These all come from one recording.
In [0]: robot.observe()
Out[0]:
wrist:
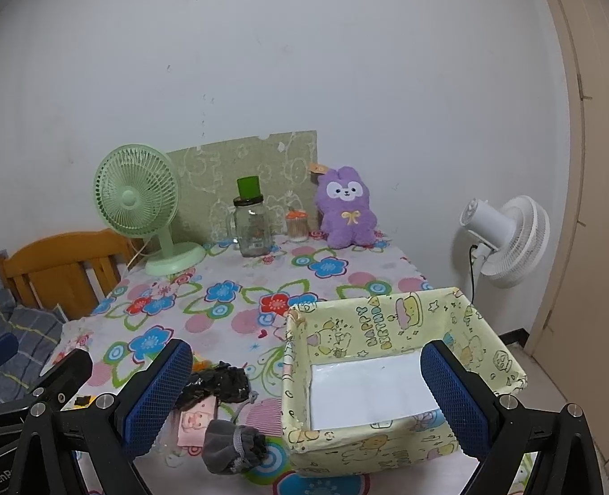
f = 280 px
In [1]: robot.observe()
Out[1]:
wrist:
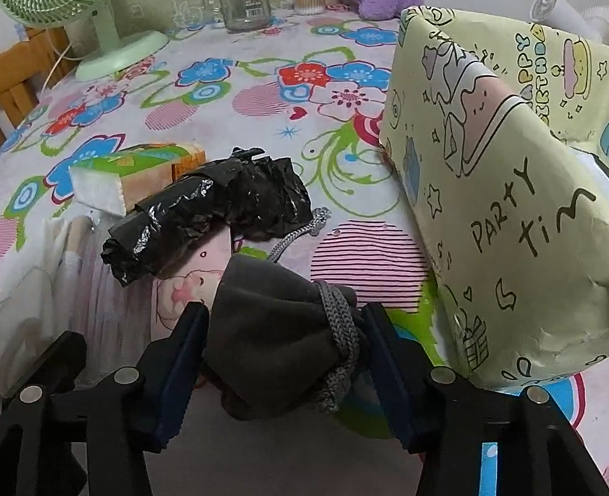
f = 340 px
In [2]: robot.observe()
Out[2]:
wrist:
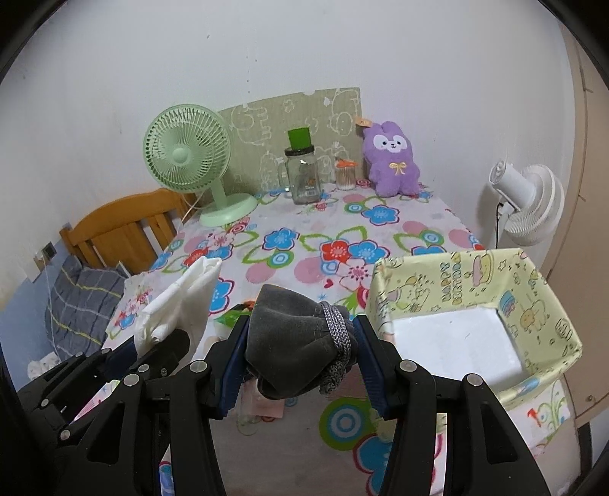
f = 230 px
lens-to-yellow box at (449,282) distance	0.215m
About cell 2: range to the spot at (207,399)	0.063m
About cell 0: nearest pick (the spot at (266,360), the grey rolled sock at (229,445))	The grey rolled sock at (229,445)
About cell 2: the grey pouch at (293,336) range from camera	0.099m
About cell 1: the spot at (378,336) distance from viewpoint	0.096m
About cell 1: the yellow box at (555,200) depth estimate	0.058m
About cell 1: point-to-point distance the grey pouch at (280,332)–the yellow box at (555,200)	0.084m
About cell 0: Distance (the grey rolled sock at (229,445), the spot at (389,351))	0.205m
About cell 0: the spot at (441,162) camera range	0.734m
